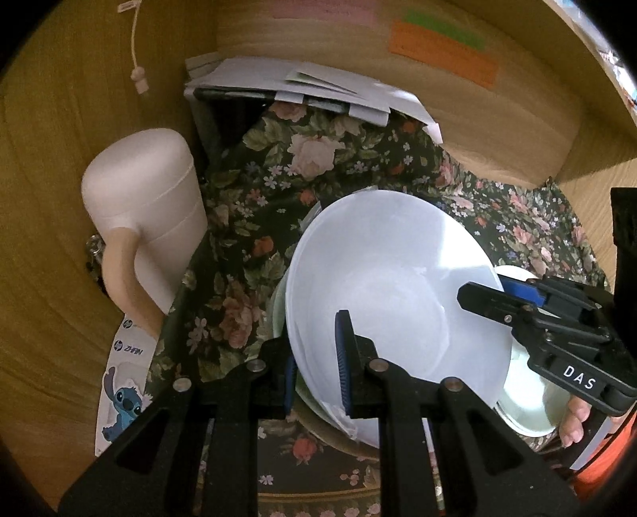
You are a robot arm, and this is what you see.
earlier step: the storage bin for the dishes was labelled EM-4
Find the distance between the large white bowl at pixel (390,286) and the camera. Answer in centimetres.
The large white bowl at pixel (390,286) sits about 14.4 centimetres away.

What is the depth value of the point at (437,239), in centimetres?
About 14.8 centimetres from the camera.

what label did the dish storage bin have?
the dish storage bin was labelled EM-4.

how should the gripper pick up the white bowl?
pinch it gently by the rim

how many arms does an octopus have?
an octopus has eight arms.

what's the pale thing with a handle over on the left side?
it's a cream-coloured cup or jug with a tan handle.

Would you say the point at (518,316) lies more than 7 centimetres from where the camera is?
yes

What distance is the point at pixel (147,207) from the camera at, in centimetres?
Close to 10.5 centimetres.

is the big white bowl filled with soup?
no, it's empty

